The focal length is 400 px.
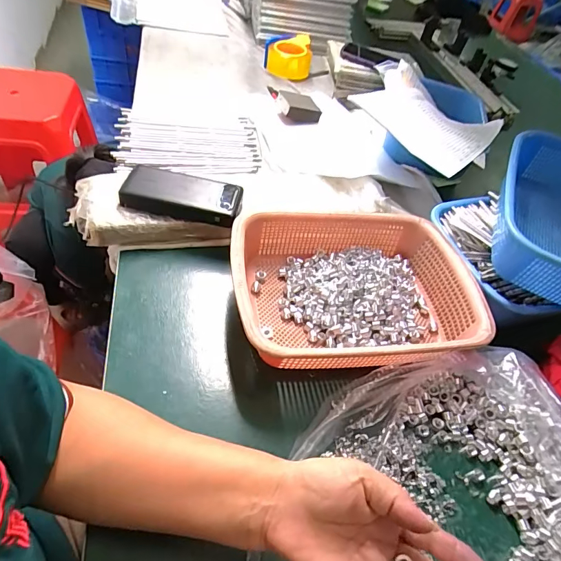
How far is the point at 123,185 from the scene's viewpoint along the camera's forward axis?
1.687 feet

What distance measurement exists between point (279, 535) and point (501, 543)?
0.241 meters

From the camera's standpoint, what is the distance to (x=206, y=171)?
25.00 inches

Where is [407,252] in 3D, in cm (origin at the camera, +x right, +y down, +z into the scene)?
(18.6, -4.1, 57.8)

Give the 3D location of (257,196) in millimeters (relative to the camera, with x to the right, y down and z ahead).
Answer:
(-37, -136, 642)

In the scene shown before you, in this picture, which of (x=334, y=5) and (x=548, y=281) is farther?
(x=334, y=5)

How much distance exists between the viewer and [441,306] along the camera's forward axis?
519 mm

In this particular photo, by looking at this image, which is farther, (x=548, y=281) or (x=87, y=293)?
(x=87, y=293)

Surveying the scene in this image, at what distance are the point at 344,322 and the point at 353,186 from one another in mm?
266

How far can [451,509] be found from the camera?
1.264ft

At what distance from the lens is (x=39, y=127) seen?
3.485ft

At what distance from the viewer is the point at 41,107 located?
1.127 metres

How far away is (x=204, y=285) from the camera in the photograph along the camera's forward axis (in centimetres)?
60.8

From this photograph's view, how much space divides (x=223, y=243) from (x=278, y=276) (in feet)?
0.313

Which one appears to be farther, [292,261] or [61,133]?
[61,133]

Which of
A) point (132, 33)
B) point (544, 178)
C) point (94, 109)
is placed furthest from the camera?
point (94, 109)

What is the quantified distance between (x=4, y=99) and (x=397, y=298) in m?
1.210

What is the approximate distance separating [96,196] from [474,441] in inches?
21.16

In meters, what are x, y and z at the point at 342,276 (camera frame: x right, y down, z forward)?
(0.082, -0.006, 0.517)

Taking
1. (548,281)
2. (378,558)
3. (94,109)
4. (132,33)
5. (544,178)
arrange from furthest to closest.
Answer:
(94,109), (132,33), (544,178), (548,281), (378,558)

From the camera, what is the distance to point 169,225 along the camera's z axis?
523 millimetres

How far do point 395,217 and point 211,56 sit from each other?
0.646 meters

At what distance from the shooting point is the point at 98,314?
1152mm
